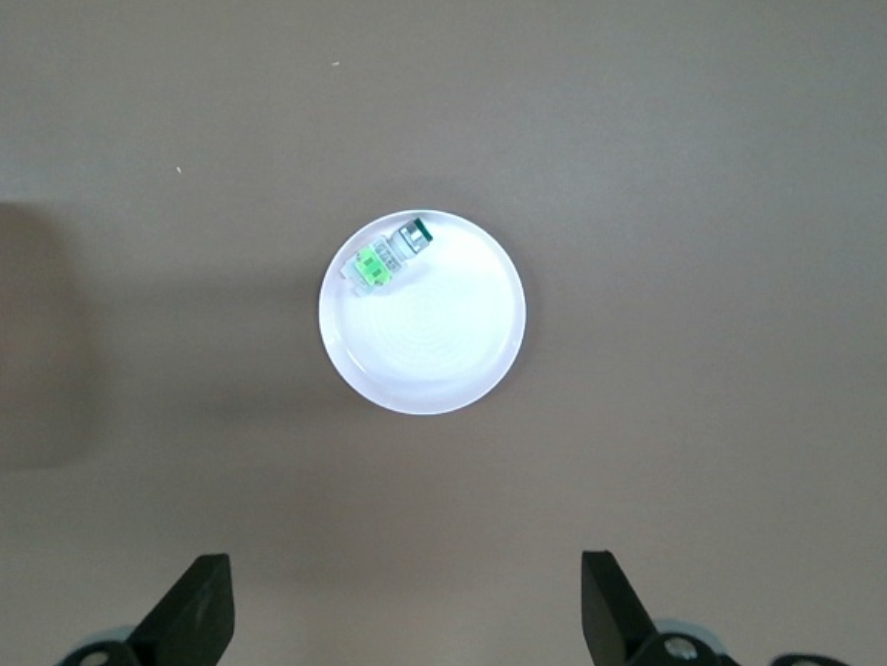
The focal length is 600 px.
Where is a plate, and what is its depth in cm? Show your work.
Location: (427, 344)
Opposite edges: (319, 312), (525, 312)
Apparent span = 525 - 319 = 206 px
True span: about 18.2 cm
Distance from the camera = focal length * true span / apparent span = 600 * 18.2 / 206 = 53.0 cm
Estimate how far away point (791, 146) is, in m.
0.505
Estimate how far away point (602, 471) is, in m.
0.570
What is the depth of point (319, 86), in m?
0.505
